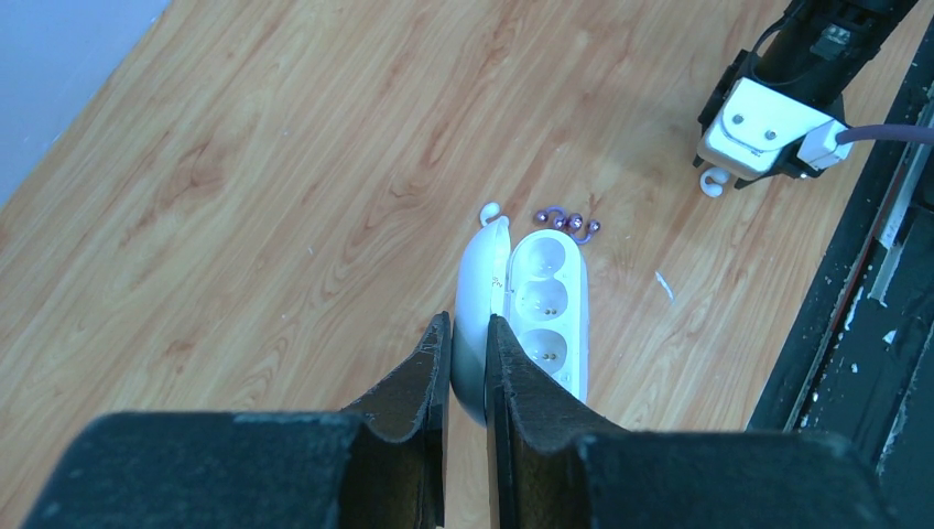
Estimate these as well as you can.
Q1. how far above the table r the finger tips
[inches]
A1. The tips are 10.8 inches up.

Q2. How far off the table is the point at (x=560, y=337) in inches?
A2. It's 10.9 inches up.

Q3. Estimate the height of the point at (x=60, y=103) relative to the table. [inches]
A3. It's 0.7 inches up.

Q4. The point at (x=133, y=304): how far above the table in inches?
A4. It's 0.0 inches up.

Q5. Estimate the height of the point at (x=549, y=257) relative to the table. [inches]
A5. It's 10.7 inches up.

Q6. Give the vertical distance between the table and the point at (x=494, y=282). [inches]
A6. It's 11.2 inches up.

